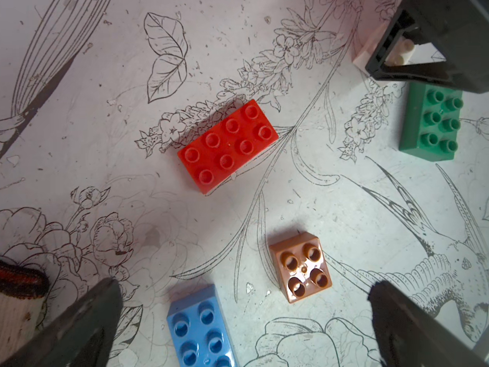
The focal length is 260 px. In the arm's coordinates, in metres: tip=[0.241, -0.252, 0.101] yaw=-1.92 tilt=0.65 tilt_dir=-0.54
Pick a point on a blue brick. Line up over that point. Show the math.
Blue brick: pixel (202, 337)
Spot straight below the gripper: (229, 247)
Gap right in the image ≈ -0.017 m
Gap up in the image ≈ -0.044 m
Image right, in the arm's axes = (cos(yaw), sin(yaw)) = (cos(-1.92), sin(-1.92)) = (-0.342, -0.940)
Image up, in the arm's axes = (-sin(yaw), cos(yaw)) = (0.940, -0.342)
Move = gap right * image right + gap up * image up = -0.017 * (-0.342, -0.940) + (-0.044) * (0.940, -0.342) = (-0.036, 0.031) m
New position = tip + move = (0.241, -0.252) + (-0.036, 0.031) = (0.205, -0.221) m
Length of the move = sqrt((-0.036)^2 + 0.031^2) = 0.048 m
Lined up before the move (within 0.02 m)? 0.048 >= 0.02, so no
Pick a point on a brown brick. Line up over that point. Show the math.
Brown brick: pixel (300, 266)
Spot straight below the gripper: (229, 247)
Gap right in the image ≈ 0.045 m
Gap up in the image ≈ -0.008 m
Image right, in the arm's axes = (cos(yaw), sin(yaw)) = (cos(-1.92), sin(-1.92)) = (-0.342, -0.940)
Image up, in the arm's axes = (-sin(yaw), cos(yaw)) = (0.940, -0.342)
Move = gap right * image right + gap up * image up = 0.045 * (-0.342, -0.940) + (-0.008) * (0.940, -0.342) = (-0.023, -0.040) m
New position = tip + move = (0.241, -0.252) + (-0.023, -0.040) = (0.218, -0.292) m
Length of the move = sqrt((-0.023)^2 + (-0.040)^2) = 0.046 m
Lined up before the move (within 0.02 m)? 0.046 >= 0.02, so no
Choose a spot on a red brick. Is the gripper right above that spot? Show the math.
Red brick: pixel (228, 146)
Spot straight below the gripper: (229, 247)
Gap right in the image ≈ -0.003 m
Gap up in the image ≈ 0.065 m
Image right, in the arm's axes = (cos(yaw), sin(yaw)) = (cos(-1.92), sin(-1.92)) = (-0.342, -0.940)
Image up, in the arm's axes = (-sin(yaw), cos(yaw)) = (0.940, -0.342)
Move = gap right * image right + gap up * image up = -0.003 * (-0.342, -0.940) + 0.065 * (0.940, -0.342) = (0.062, -0.019) m
New position = tip + move = (0.241, -0.252) + (0.062, -0.019) = (0.303, -0.271) m
Length of the move = sqrt(0.062^2 + (-0.019)^2) = 0.065 m
Lined up (within 0.02 m)? 0.065 >= 0.02, so no
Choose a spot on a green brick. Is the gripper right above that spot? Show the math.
Green brick: pixel (431, 123)
Spot straight below the gripper: (229, 247)
Gap right in the image ≈ 0.149 m
Gap up in the image ≈ 0.084 m
Image right, in the arm's axes = (cos(yaw), sin(yaw)) = (cos(-1.92), sin(-1.92)) = (-0.342, -0.940)
Image up, in the arm's axes = (-sin(yaw), cos(yaw)) = (0.940, -0.342)
Move = gap right * image right + gap up * image up = 0.149 * (-0.342, -0.940) + 0.084 * (0.940, -0.342) = (0.028, -0.169) m
New position = tip + move = (0.241, -0.252) + (0.028, -0.169) = (0.269, -0.421) m
Length of the move = sqrt(0.028^2 + (-0.169)^2) = 0.171 m
Lined up (within 0.02 m)? 0.171 >= 0.02, so no
